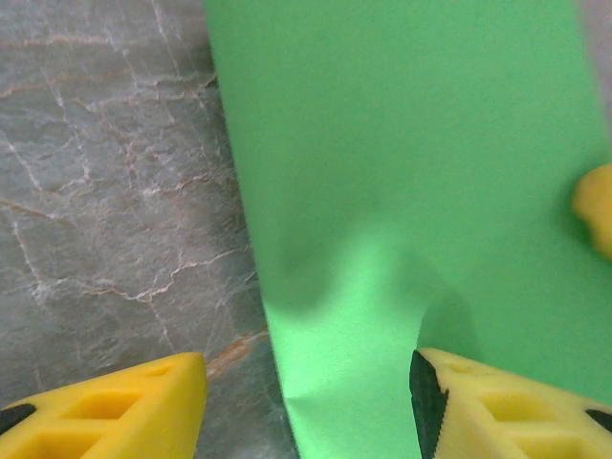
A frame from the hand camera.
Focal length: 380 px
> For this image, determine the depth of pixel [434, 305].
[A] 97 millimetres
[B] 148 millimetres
[A] 97 millimetres
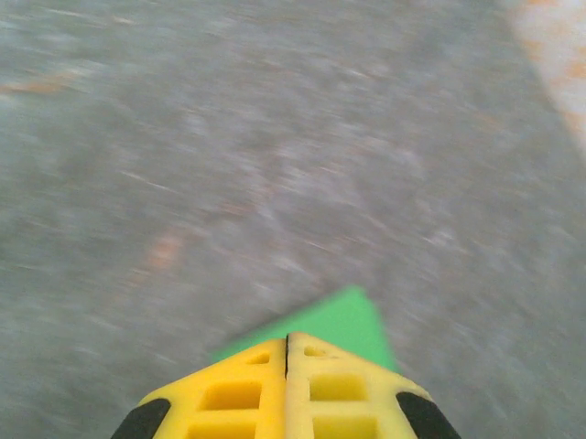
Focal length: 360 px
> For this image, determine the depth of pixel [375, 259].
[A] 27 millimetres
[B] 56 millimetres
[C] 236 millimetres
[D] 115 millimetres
[C] 236 millimetres
